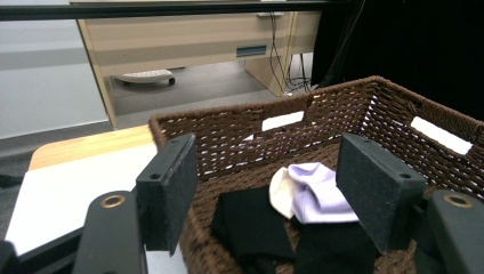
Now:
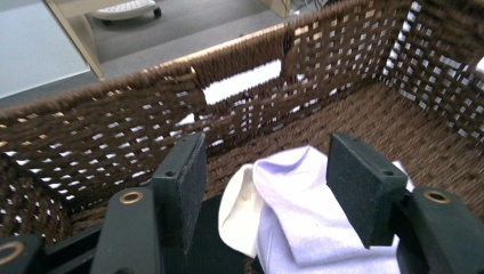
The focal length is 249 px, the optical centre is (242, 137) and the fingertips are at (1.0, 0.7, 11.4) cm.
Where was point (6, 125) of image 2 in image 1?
[173, 120]
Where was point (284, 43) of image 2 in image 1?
[307, 102]
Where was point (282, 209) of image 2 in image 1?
[312, 184]
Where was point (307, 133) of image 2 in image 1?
[316, 159]
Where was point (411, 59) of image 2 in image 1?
[377, 121]
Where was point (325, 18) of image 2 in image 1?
[329, 91]
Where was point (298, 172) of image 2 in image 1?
[314, 175]
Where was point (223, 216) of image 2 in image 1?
[272, 191]
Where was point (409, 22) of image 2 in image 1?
[374, 100]
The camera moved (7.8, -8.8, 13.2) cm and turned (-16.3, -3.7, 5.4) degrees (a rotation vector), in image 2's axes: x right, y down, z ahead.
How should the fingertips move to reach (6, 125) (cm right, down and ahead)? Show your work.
Same point in image 1: (173, 120)
Lens distortion: small
Corrected for the turn = (173, 120) rotated by (16.3, 3.7, -5.4) degrees = (182, 53)
Shift in x = 182 - 6 = 176 px
Pixels from centre = 182 - 242 = -60 px
Depth = (focal length * move right - pixels from centre * move ahead) / shift = (249 * 7.8 - (-60) * 13.2) / 176 = (1942.2 - (-792)) / 176 = 2734.2 / 176 = 15.5 cm
Right of the camera: about -14.9 cm
Down from the camera: about -0.8 cm
From the fingertips = (right, down, depth) - fingertips = (-14.9, -0.8, 15.5) - (1.0, 0.7, 11.4) = (-15.9, -1.5, 4.1) cm
If I closed now, would that point be between the fingertips? no
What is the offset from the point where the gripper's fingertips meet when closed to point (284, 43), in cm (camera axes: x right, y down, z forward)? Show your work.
Same point in image 1: (307, 102)
Lens distortion: small
Corrected for the turn = (307, 102) rotated by (16.3, 3.7, -5.4) degrees = (324, 15)
Shift in x = 324 - 284 = 40 px
Pixels from centre = 324 - 242 = 82 px
Depth = (focal length * move right - pixels from centre * move ahead) / shift = (249 * 7.8 - 82 * 13.2) / 40 = (1942.2 - 1082.4) / 40 = 859.8 / 40 = 21.5 cm
Right of the camera = (x - centre x) * depth / focal length = (284 - 242) * 21.5 / 249 = 3.6 cm
Down from the camera = (y - centre y) * depth / focal length = (43 - 137) * 21.5 / 249 = -8.1 cm
From the fingertips = (right, down, depth) - fingertips = (3.6, -8.1, 21.5) - (1.0, 0.7, 11.4) = (2.6, -8.8, 10.1) cm
If I closed now, would that point be between the fingertips? no
